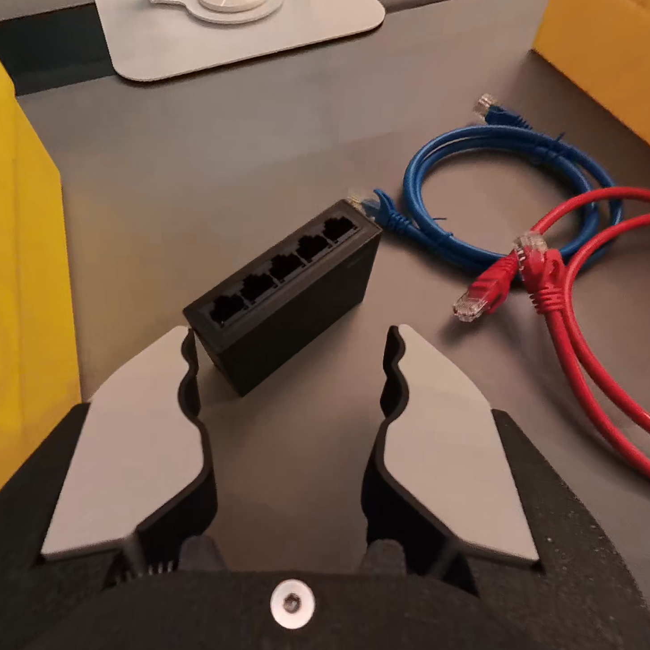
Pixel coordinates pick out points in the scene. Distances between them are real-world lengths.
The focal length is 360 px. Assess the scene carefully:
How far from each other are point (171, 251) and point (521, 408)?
200 millimetres

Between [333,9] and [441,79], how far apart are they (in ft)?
0.394

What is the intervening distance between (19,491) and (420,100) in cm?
31.7

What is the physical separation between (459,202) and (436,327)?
9.0cm

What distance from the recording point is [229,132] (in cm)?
25.6

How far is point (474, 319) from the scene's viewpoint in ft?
0.641

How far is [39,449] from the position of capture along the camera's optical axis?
0.069 meters

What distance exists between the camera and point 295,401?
6.62 inches

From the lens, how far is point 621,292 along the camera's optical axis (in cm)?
20.8

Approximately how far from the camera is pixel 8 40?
0.980 ft

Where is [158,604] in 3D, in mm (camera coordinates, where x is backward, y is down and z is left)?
(-44, 38, 23)

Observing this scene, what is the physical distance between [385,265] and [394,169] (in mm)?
77

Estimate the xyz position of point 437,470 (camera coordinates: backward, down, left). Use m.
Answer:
(-0.073, 0.030, -0.023)

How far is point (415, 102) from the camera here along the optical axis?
0.279 m

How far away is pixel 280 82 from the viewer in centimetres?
28.5

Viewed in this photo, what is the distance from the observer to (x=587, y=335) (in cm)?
19.4

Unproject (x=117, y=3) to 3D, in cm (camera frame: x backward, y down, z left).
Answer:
(-32.4, -27.8, 18.3)

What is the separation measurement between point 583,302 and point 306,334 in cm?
14.9
